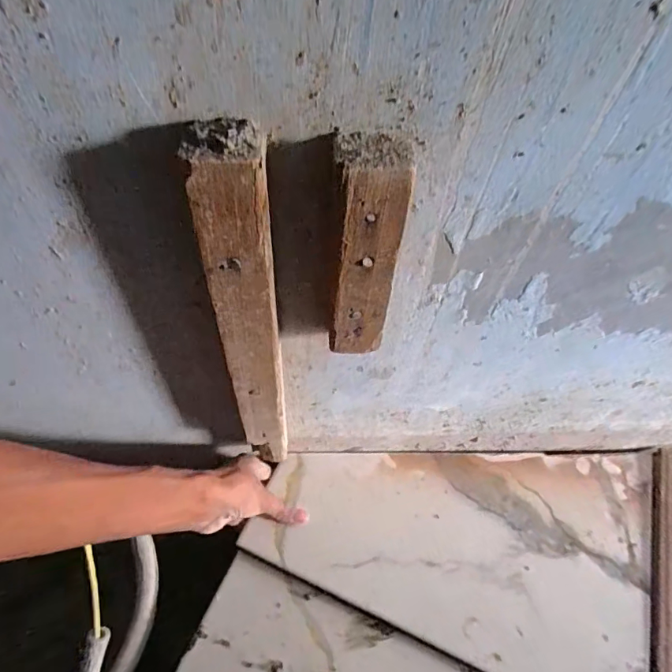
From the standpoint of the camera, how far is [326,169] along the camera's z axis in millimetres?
234

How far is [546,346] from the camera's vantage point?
1.209ft

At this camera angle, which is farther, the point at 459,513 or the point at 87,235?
the point at 459,513

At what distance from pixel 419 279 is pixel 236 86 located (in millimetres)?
158

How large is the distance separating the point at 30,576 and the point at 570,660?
596 millimetres

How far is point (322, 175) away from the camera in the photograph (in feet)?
0.777

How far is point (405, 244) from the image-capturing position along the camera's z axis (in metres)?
0.274

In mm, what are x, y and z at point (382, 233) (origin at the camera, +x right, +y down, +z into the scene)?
(24, -52, 236)

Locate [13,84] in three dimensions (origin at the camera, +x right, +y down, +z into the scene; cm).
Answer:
(-13.3, -10.4, 19.0)

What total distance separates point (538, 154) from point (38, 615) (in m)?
0.685

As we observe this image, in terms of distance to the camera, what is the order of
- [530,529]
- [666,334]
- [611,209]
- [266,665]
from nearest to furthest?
1. [611,209]
2. [666,334]
3. [266,665]
4. [530,529]

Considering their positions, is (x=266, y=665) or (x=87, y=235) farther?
(x=266, y=665)

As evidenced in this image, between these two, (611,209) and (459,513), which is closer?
(611,209)

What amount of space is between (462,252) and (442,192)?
49 mm

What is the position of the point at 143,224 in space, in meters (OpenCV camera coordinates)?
(-0.106, -0.061, 0.254)

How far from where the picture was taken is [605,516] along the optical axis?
1.646ft

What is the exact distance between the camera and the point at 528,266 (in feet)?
0.962

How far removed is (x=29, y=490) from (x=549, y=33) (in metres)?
0.370

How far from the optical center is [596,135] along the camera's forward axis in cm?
22.1

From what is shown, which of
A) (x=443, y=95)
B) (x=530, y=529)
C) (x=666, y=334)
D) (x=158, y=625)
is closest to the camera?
(x=443, y=95)

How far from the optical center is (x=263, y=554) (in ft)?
1.515

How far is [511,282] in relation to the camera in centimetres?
30.5

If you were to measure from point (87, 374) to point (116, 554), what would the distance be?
0.980 feet
